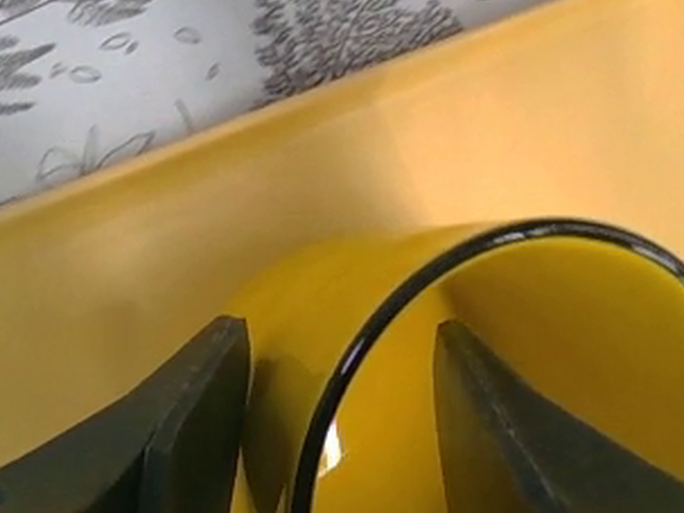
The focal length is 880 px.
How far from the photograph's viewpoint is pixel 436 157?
0.718ft

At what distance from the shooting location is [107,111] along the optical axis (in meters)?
0.192

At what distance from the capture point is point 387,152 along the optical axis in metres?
0.213

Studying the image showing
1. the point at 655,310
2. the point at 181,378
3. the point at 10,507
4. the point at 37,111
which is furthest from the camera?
the point at 37,111

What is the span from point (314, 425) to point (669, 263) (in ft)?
0.213

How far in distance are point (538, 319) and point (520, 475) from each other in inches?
3.92

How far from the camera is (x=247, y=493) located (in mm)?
144

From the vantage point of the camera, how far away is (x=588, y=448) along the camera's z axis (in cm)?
9.0

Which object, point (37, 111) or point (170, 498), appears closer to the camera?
point (170, 498)

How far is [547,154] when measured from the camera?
0.231 metres

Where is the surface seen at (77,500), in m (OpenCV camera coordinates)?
(-0.022, 0.021, 0.075)

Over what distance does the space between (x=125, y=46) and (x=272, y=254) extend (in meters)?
0.057

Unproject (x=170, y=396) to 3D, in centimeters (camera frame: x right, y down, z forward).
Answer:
(-2.0, 1.7, 10.6)

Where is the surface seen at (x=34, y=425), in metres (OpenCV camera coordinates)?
(-0.064, 0.035, 0.185)

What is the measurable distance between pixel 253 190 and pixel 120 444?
4.54 inches

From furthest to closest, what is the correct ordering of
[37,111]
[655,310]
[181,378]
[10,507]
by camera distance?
[37,111], [655,310], [181,378], [10,507]

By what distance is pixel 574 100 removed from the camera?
0.768 feet

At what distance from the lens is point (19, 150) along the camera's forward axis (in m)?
0.185

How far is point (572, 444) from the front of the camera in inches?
3.58

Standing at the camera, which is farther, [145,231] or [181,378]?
[145,231]

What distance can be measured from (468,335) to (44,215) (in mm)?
93
